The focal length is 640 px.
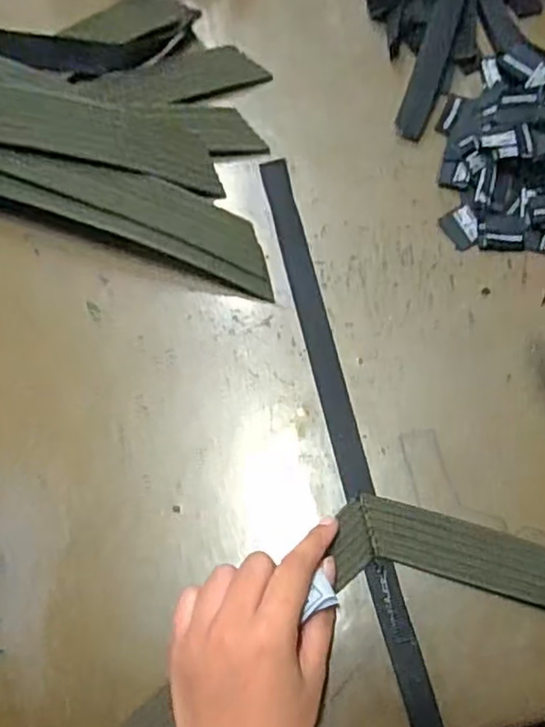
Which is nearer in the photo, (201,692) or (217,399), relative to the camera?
(201,692)

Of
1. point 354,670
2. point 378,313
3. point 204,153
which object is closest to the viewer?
point 354,670

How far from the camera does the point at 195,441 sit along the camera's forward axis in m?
0.368

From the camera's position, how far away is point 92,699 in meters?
0.315

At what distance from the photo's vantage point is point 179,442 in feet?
1.210

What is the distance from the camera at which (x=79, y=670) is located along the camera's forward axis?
32.2 cm

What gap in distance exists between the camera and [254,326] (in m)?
0.389

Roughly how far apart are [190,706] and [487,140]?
1.174 ft

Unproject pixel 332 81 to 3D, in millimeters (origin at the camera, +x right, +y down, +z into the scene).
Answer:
(41, -166, 452)

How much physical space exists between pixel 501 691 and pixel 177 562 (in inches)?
7.48

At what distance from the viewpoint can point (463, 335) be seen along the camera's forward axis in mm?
379

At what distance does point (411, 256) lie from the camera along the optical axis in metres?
0.400

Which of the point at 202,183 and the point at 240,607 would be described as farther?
the point at 202,183

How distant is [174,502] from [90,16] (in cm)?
31.2

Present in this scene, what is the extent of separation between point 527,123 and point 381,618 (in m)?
0.297

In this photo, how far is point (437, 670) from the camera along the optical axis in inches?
11.88

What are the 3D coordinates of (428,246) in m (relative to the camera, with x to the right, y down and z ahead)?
(0.094, -0.064, 0.401)

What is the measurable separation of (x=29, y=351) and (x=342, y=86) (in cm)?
25.2

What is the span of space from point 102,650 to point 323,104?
0.353m

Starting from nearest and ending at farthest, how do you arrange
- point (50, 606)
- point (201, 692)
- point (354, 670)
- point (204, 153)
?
1. point (201, 692)
2. point (354, 670)
3. point (50, 606)
4. point (204, 153)

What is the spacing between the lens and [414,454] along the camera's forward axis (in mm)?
351

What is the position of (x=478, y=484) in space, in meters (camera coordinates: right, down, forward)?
(0.115, 0.069, 0.342)

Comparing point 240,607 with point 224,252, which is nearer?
point 240,607
